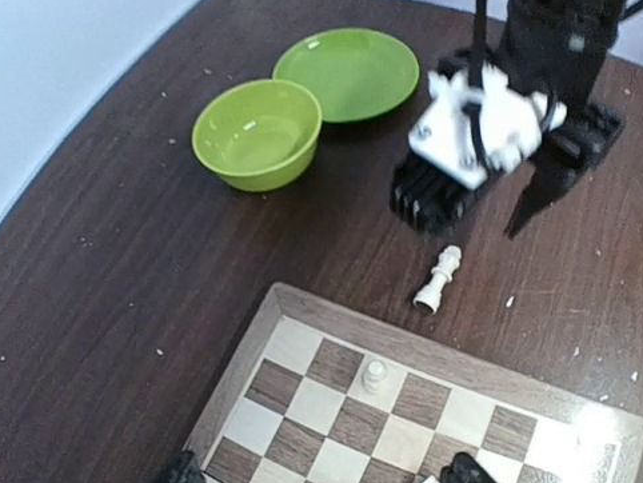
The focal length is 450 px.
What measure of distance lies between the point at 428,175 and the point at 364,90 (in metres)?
0.286

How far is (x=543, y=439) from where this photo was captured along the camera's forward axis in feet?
0.793

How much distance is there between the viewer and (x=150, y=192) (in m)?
0.417

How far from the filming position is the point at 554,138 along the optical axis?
20.0cm

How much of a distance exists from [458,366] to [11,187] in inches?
20.64

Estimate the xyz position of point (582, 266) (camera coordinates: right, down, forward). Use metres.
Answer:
(0.210, 0.020, 0.320)

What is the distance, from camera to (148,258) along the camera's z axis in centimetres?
37.9

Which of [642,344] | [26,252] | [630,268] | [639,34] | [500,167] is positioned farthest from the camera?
[639,34]

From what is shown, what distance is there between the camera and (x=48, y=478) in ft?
0.941

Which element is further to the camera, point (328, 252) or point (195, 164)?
point (195, 164)

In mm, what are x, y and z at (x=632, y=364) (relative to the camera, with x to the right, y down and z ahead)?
(235, 93, 275)

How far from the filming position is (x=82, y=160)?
0.459 metres

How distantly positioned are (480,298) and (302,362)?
141mm

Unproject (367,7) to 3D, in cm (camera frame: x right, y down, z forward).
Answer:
(6.0, -30.4, 52.9)

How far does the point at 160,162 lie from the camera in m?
0.436

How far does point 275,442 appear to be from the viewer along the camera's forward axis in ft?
0.871

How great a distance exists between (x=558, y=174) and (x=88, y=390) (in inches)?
14.51

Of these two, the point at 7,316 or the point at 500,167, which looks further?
the point at 7,316

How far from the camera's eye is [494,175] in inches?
7.19

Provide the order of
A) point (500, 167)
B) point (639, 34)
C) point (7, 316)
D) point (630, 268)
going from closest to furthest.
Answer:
point (500, 167) < point (630, 268) < point (7, 316) < point (639, 34)

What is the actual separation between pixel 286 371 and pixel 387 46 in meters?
0.358

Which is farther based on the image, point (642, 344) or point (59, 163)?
point (59, 163)

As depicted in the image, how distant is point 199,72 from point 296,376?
1.270 ft
